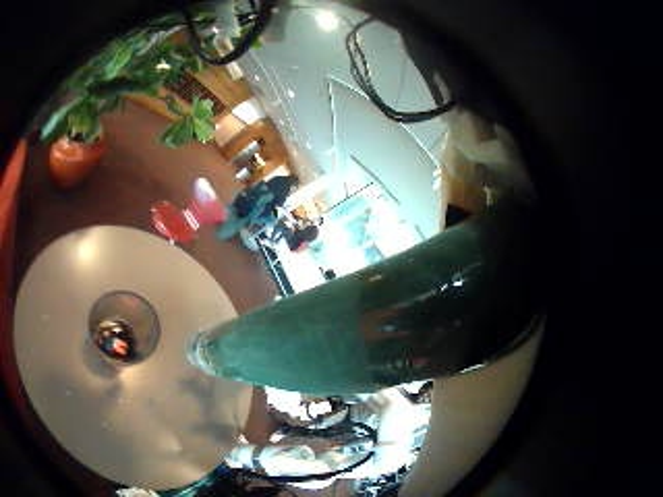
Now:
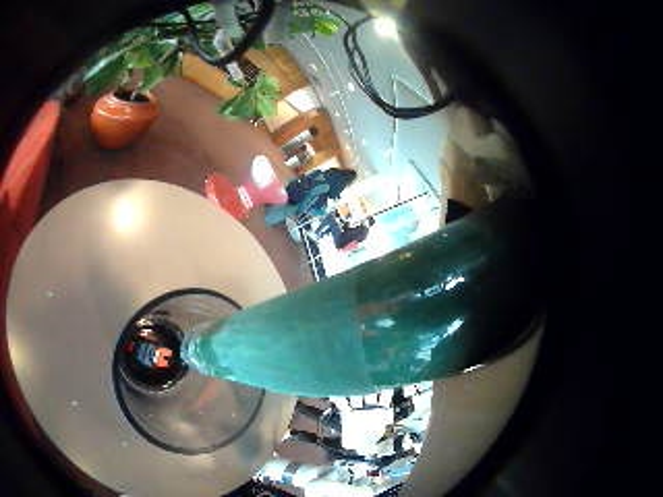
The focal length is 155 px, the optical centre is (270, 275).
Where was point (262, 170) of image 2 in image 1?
[203, 192]
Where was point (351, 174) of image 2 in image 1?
[294, 180]
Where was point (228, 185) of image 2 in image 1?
[175, 209]
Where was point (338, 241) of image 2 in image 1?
[291, 244]
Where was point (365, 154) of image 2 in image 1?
[311, 157]
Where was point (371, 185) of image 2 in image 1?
[320, 185]
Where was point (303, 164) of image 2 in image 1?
[254, 175]
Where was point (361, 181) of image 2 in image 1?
[310, 183]
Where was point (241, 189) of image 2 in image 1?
[187, 212]
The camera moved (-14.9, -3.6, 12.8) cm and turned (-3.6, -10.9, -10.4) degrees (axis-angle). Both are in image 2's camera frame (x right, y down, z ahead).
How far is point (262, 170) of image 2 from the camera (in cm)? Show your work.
Same point in image 1: (203, 192)
Lens distortion: too large to triangulate
Depth ≈ 116.7 cm
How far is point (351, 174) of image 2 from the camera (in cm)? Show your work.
Same point in image 1: (294, 180)
Lens distortion: too large to triangulate
Depth ≈ 194.2 cm
